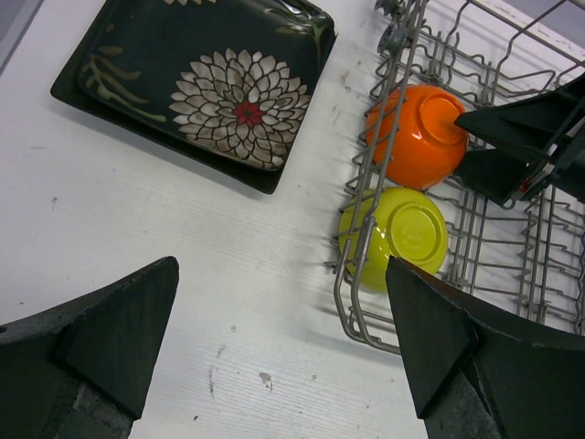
Prompt: Horizontally in the photo, is the path from the yellow-green bowl at (409, 232) to the flowered black plate at (210, 78) to the right or to the left?
Response: Left.

Prompt: Horizontally in the image, which side of the rack at (516, 255) is the gripper on?
Response: Left.

Prompt: Toward the yellow-green bowl at (409, 232), does the flowered black plate at (210, 78) need to move up or down in the image?
Response: Down.

Prompt: Down or up in the picture: which way must the rack at (516, 255) go to end up at the flowered black plate at (210, 78)?
Response: Up.

